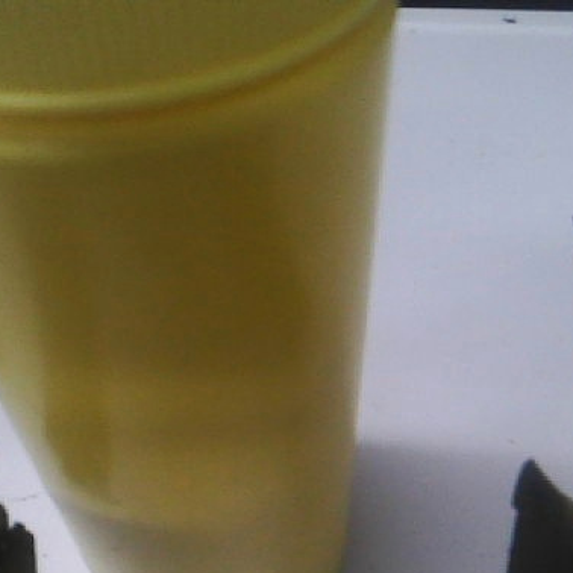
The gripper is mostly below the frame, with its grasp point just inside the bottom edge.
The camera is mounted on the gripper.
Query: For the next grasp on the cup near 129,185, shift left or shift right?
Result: Left
